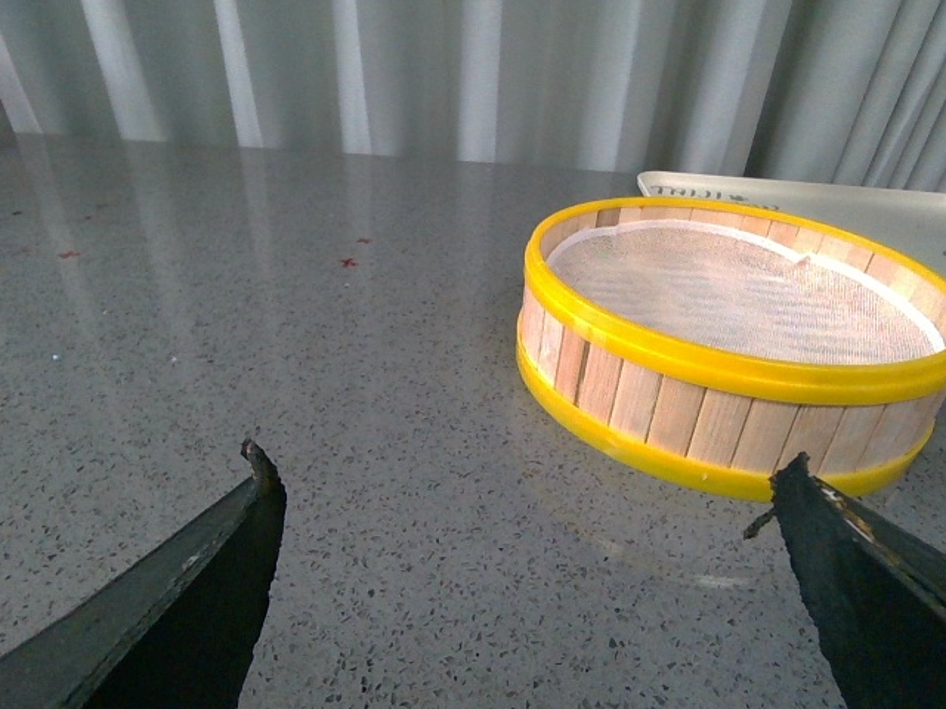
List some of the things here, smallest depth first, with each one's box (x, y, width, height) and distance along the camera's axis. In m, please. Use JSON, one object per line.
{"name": "round wooden yellow-rimmed tray", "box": [517, 198, 429, 303], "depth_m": 0.238}
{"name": "white rectangular tray", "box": [637, 171, 309, 105], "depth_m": 0.618}

